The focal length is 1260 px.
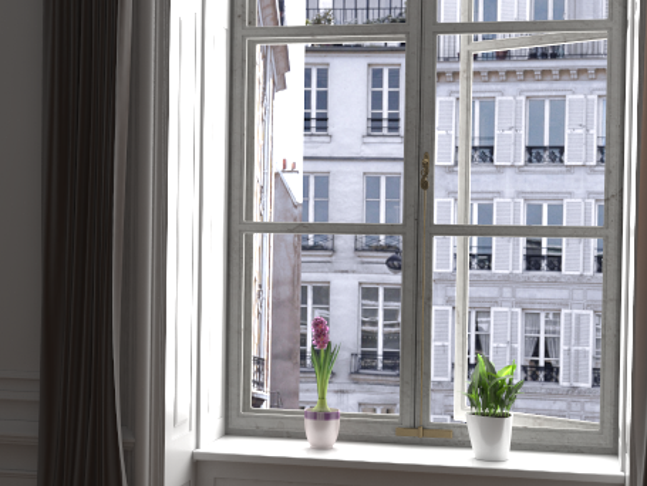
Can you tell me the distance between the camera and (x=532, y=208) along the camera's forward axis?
7377 mm

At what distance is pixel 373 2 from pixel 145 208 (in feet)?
12.5

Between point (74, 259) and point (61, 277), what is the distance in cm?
8

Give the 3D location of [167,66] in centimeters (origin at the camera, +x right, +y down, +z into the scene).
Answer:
(-51, -58, 411)

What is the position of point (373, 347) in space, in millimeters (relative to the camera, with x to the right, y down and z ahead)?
(297, 627, 7534)

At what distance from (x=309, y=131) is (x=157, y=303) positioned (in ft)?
11.7

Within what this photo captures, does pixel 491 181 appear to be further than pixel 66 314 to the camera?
Yes

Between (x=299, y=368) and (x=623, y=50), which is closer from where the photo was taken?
(x=623, y=50)

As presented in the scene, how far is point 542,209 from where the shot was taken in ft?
24.2

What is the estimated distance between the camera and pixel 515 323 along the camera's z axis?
24.3 ft

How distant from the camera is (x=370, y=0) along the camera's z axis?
24.7 ft

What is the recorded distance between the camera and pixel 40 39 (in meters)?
4.20

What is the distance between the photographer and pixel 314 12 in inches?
297

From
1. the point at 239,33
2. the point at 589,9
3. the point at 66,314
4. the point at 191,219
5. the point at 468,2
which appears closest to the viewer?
the point at 66,314

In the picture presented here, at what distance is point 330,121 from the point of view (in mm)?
7547

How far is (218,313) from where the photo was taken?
465 cm

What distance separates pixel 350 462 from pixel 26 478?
110 cm

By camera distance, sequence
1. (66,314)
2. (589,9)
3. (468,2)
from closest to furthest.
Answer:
(66,314), (468,2), (589,9)

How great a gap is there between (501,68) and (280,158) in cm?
140

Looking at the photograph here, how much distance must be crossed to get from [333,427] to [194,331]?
1.98 feet

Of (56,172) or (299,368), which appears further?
(299,368)

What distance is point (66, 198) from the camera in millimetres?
4103

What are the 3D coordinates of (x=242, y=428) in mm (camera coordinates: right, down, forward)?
(-308, 703, 4747)
